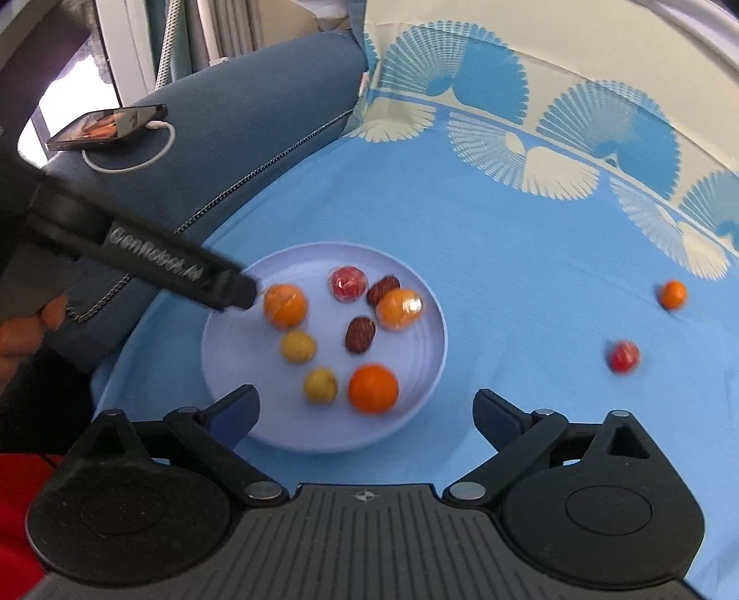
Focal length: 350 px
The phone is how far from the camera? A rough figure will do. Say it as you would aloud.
two hundred thirty-seven millimetres

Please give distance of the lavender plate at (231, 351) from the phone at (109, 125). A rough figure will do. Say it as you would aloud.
two hundred sixty-seven millimetres

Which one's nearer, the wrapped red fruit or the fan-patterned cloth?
the wrapped red fruit

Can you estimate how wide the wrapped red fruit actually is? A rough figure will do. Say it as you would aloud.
thirty-two millimetres

